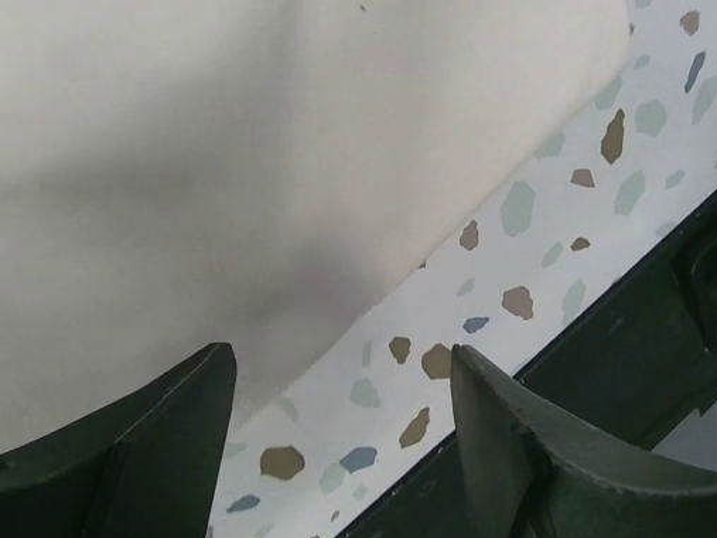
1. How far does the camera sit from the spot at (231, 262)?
0.168 m
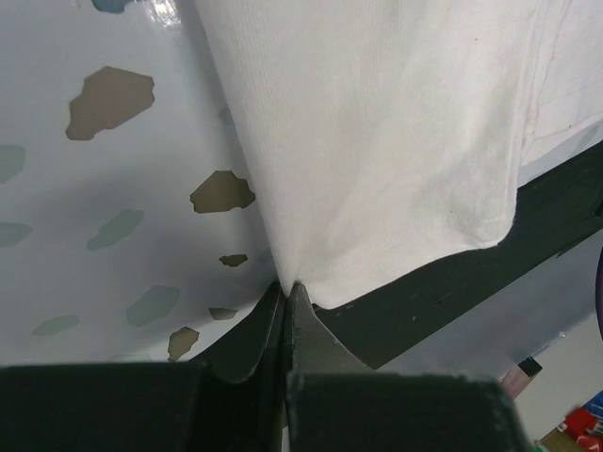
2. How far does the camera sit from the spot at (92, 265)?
0.100 m
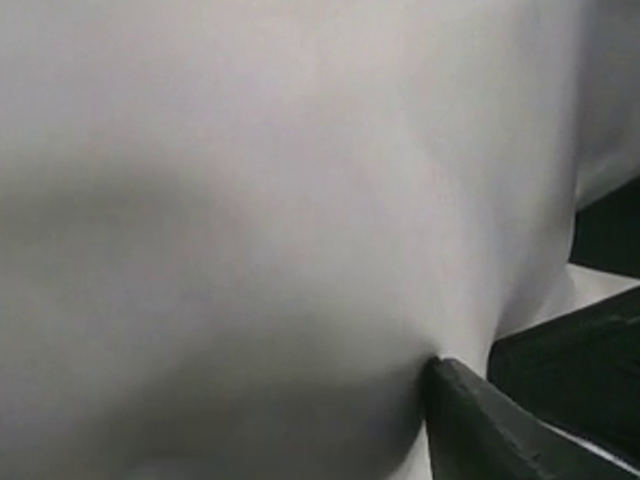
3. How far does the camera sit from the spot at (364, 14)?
0.147 m
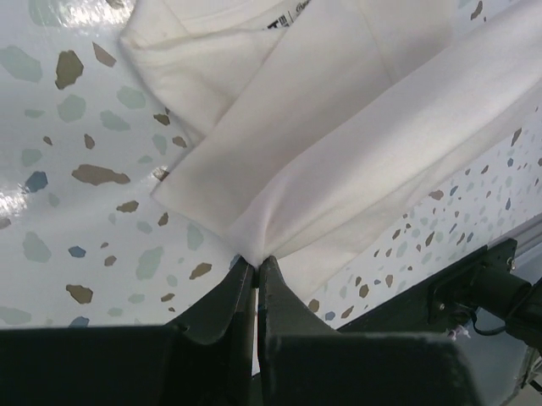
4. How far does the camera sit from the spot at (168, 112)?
0.207 m
